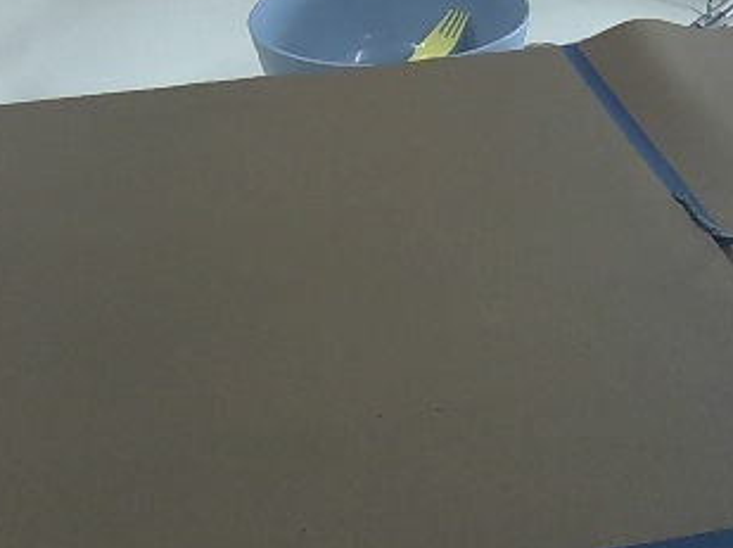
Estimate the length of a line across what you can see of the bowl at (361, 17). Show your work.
Physical span: about 19.6 cm
Opposite edges: (249, 28), (526, 1)
Apparent span = sqrt((526 - 249)^2 + (28 - 1)^2) = 278 px
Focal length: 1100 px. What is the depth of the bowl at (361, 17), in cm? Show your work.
Depth = focal length * physical span / apparent span = 1100 * 19.6 / 278 = 77.6 cm
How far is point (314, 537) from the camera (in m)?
0.35
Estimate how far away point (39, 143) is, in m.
0.60
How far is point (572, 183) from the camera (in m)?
0.54
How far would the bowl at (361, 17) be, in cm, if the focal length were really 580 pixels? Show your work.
Depth = focal length * physical span / apparent span = 580 * 19.6 / 278 = 40.9 cm
